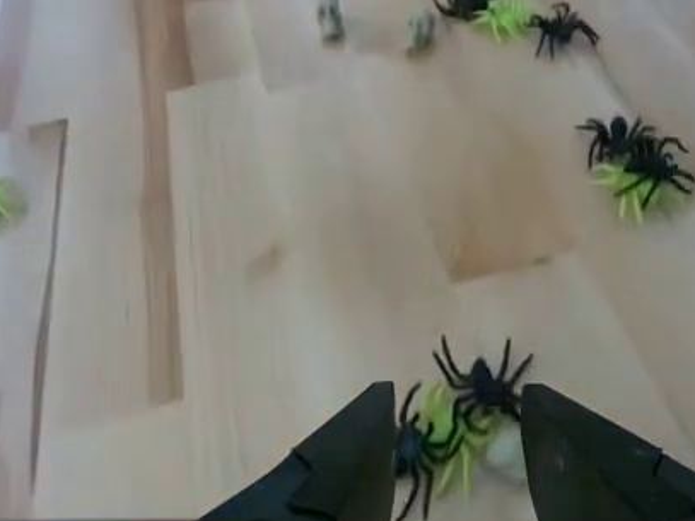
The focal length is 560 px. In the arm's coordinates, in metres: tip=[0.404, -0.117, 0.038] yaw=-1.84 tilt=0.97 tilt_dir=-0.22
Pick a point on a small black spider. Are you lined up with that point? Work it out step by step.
Small black spider: at (422, 453)
Where the gripper would land if it went straight down: (461, 477)
Error right in the picture ≈ -0.010 m
Error up in the picture ≈ 0.006 m
Picture right, in the arm's axes = (cos(yaw), sin(yaw)) = (cos(-1.84), sin(-1.84)) = (-0.266, -0.964)
Picture up, in the arm's axes = (-sin(yaw), cos(yaw)) = (0.964, -0.266)
Move = error right · picture right + error up · picture up = -0.010 · (-0.266, -0.964) + 0.006 · (0.964, -0.266) = (0.008, 0.008) m
New position = tip + move = (0.404, -0.117) + (0.008, 0.008) = (0.412, -0.109) m
Length of the move = √(0.008² + 0.008²) = 0.011 m
Lined up (within 0.02 m)? 0.011 < 0.02, so yes
